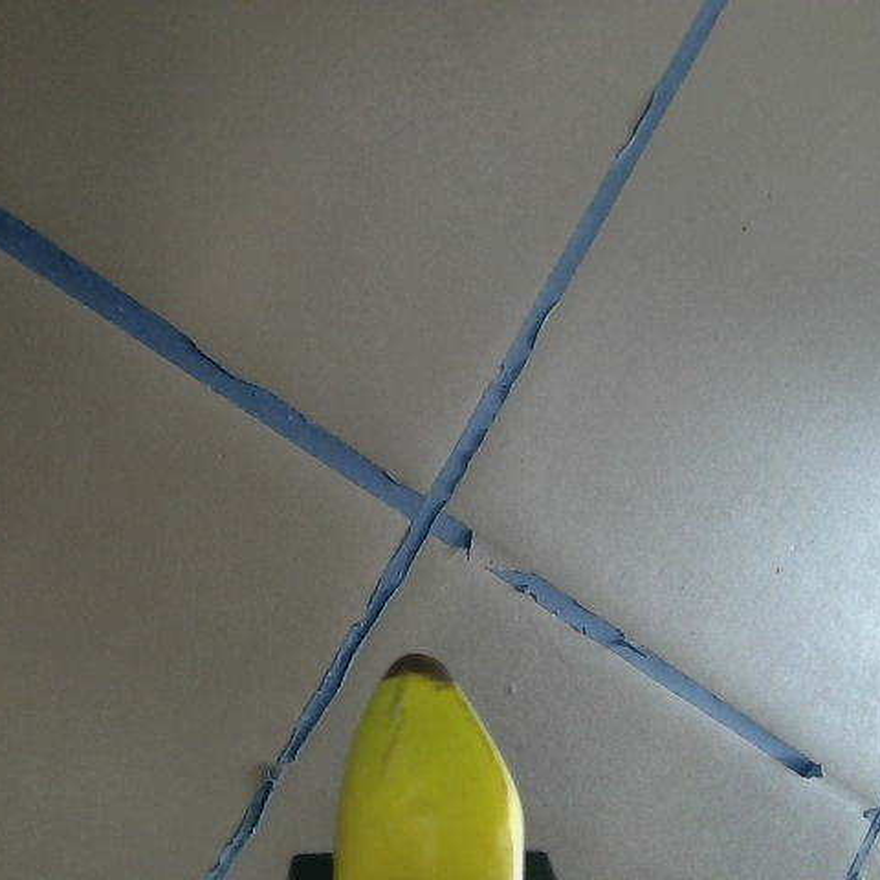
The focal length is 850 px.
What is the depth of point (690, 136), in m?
0.358
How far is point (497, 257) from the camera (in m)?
0.321
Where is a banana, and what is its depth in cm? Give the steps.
Location: (429, 807)
Edge pixels: (347, 767), (505, 767)
Apparent size = 505 - 347 = 158 px
Physical size ≈ 2.7 cm
Distance = focal length * physical size / apparent size = 850 * 2.7 / 158 = 14.5 cm
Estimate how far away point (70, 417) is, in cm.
25.7
